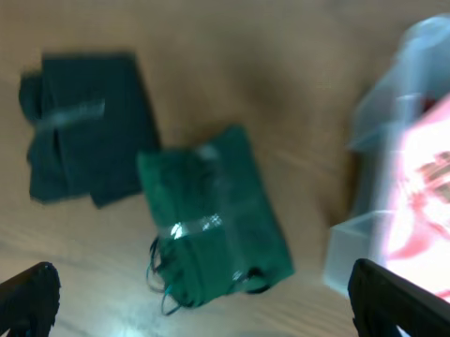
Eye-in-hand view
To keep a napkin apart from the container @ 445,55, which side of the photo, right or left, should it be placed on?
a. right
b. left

b

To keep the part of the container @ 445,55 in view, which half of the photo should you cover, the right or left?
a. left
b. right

a

